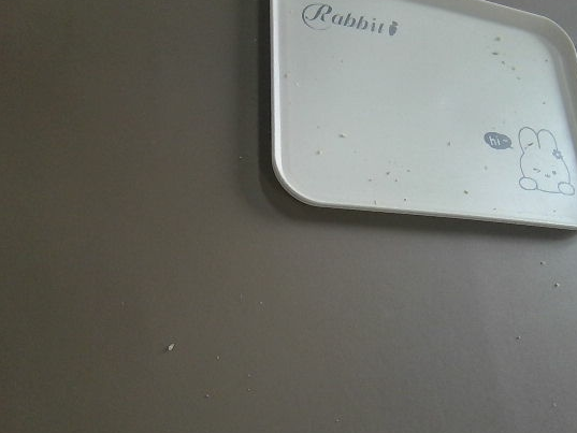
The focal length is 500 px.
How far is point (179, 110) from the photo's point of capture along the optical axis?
0.351 metres

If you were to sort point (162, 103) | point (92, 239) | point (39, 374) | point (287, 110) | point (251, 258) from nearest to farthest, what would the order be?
point (39, 374) → point (92, 239) → point (251, 258) → point (162, 103) → point (287, 110)

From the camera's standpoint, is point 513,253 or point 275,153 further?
point 513,253

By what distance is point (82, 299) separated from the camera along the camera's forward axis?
0.952 ft

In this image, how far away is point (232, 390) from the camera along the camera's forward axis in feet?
0.967

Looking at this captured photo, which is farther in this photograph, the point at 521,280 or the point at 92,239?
the point at 521,280

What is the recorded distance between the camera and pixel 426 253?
1.204 feet

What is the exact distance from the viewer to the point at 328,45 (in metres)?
0.407

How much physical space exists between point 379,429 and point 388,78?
0.886 feet

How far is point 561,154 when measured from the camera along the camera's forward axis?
442 millimetres

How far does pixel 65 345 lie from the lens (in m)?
0.279

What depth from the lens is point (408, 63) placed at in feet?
1.398

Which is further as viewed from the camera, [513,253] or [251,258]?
[513,253]

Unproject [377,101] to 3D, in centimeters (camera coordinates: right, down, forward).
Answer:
(7.2, -9.2, 40.2)

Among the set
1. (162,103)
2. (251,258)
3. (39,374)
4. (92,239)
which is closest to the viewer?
(39,374)

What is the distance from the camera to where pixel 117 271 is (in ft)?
0.988

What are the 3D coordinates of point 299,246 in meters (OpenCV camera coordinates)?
(0.007, 0.021, 0.340)

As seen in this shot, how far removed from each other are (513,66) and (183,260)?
355 millimetres

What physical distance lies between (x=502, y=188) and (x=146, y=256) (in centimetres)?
28.5

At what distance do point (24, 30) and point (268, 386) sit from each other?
28.0 cm

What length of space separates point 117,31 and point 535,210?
35.1cm

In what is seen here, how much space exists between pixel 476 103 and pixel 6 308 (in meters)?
0.383

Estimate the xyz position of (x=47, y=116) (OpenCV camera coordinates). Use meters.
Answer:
(-0.151, -0.063, 0.323)
